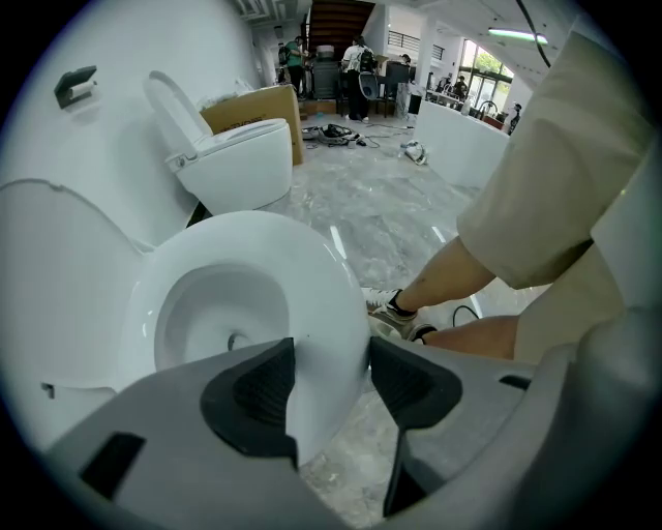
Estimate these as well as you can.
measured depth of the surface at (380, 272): 27.5 inches.
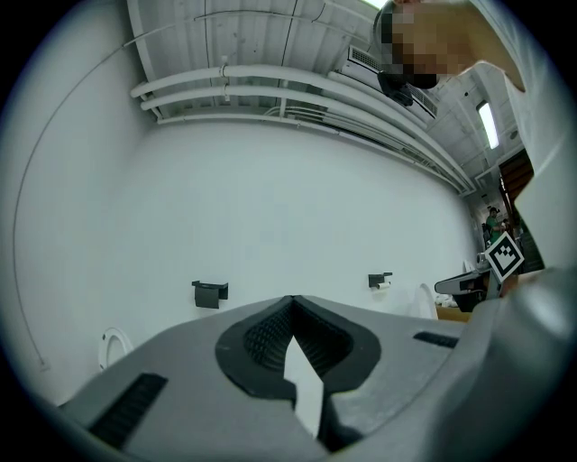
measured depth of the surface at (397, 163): 57.8 inches.
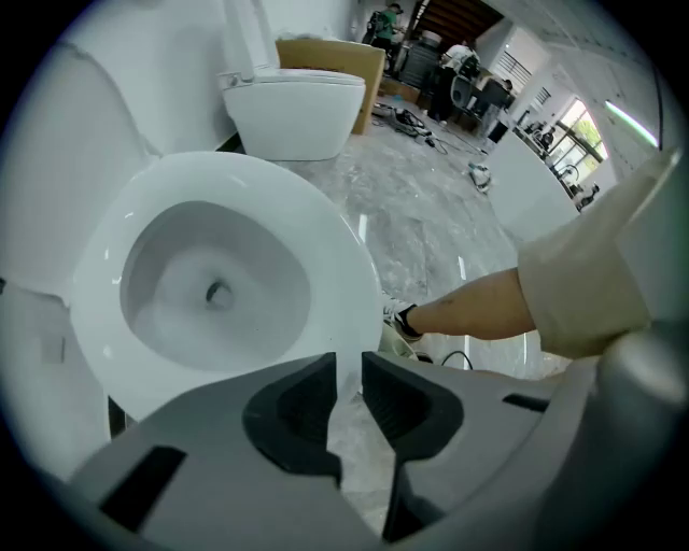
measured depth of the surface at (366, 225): 28.2 inches.
